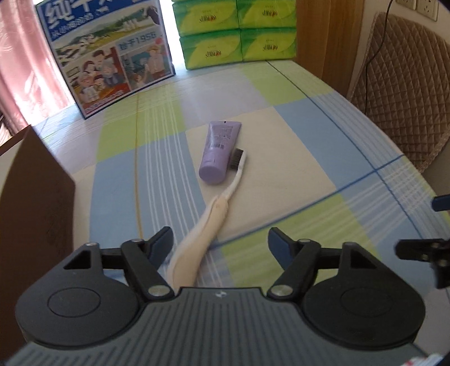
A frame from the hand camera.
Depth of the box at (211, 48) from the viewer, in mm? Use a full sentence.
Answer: The estimated depth of the box at (211, 48) from the camera is 390 mm.
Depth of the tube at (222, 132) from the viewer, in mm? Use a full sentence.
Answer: The estimated depth of the tube at (222, 132) from the camera is 263 mm.
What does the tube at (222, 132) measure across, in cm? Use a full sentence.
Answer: The true width of the tube at (222, 132) is 3.2 cm.
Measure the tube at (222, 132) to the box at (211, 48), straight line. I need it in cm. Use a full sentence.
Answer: Measured in 3D, the distance from the tube at (222, 132) to the box at (211, 48) is 25.5 cm.
